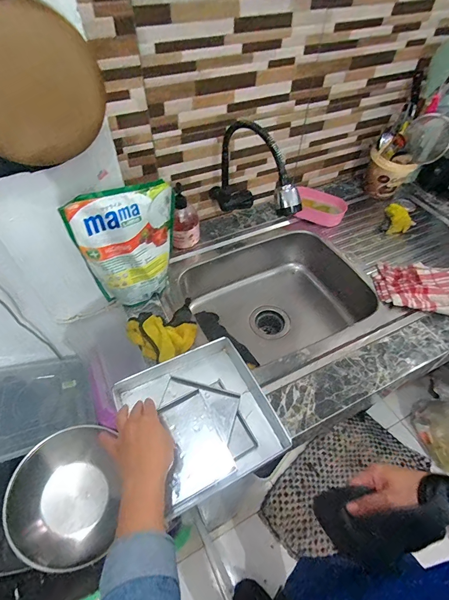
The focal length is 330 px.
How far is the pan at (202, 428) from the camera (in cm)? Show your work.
Opposite edges: (168, 360), (230, 484)
Real span ≈ 23.9 cm
Span in the image = √((230 − 168)² + (484 − 360)²) = 139 px
Depth = focal length × real span / span in the image = 330 × 23.9 / 139 = 56.7 cm
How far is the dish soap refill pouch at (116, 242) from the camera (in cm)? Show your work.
Opposite edges: (125, 186), (125, 306)
Real span ≈ 23.8 cm
Span in the image = 306 − 186 = 120 px
Depth = focal length × real span / span in the image = 330 × 23.8 / 120 = 65.5 cm
